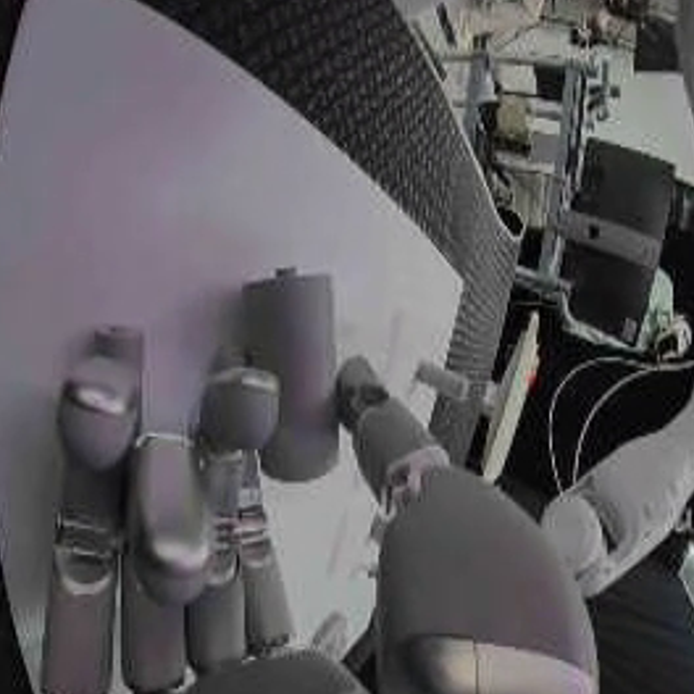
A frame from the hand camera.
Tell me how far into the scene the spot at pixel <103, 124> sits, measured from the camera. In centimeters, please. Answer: About 7.8 cm.
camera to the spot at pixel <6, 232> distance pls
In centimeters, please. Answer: About 6.1 cm.
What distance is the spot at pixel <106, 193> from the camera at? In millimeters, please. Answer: About 83 mm.
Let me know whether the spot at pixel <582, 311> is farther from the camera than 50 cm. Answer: Yes.
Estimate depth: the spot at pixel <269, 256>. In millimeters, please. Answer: About 140 mm.
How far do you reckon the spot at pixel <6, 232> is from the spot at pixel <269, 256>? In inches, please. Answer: About 3.7 in.
